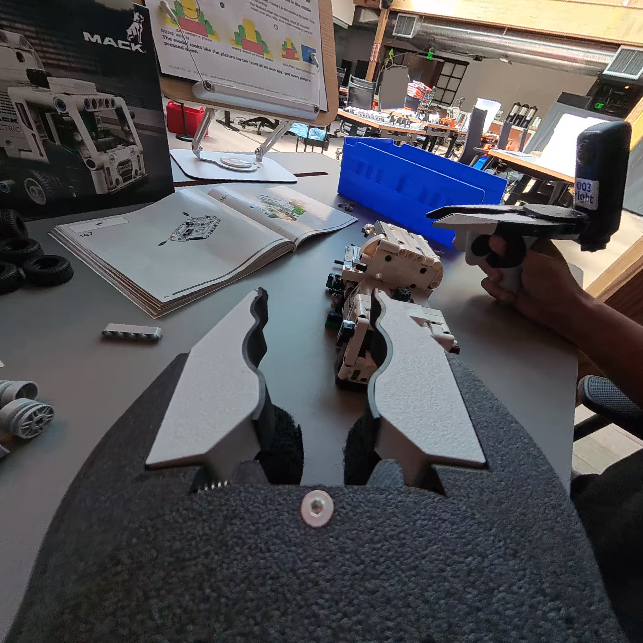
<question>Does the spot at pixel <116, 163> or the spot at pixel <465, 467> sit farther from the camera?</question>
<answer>the spot at pixel <116, 163></answer>
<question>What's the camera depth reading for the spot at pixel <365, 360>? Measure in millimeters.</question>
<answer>about 201 mm</answer>
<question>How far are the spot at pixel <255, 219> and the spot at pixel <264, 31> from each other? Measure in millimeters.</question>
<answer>about 309 mm</answer>
